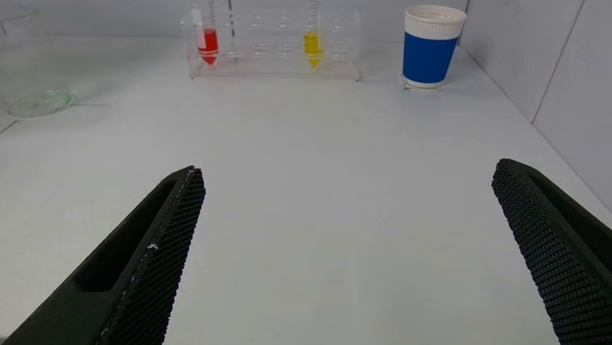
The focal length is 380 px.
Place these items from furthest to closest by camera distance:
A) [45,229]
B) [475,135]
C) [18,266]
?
[475,135] → [45,229] → [18,266]

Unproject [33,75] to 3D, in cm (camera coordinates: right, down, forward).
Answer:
(-29.8, -10.5, 43.4)

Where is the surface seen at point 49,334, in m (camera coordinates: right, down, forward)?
(-0.045, 0.028, 0.067)

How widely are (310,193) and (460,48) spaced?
477mm

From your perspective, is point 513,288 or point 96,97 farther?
point 96,97

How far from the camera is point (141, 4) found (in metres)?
0.664

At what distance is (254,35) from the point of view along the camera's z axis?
26.66 inches

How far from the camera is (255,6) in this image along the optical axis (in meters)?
0.660

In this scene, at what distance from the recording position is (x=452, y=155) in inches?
15.39

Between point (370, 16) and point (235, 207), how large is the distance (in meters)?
0.479

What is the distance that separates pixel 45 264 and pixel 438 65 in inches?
18.57

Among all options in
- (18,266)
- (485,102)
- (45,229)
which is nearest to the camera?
(18,266)

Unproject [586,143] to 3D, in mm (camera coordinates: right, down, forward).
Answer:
(269, -28, 357)

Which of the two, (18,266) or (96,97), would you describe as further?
(96,97)

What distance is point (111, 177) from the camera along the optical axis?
36.0 centimetres

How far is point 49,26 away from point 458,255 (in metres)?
0.762

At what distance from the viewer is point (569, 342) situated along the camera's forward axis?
0.269 ft

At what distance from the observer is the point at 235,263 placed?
0.275 m

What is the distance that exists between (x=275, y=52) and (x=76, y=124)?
0.866 ft

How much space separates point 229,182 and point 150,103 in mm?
201

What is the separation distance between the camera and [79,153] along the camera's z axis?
0.391 m

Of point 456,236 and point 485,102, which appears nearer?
point 456,236

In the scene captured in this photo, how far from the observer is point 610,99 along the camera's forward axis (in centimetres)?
33.0
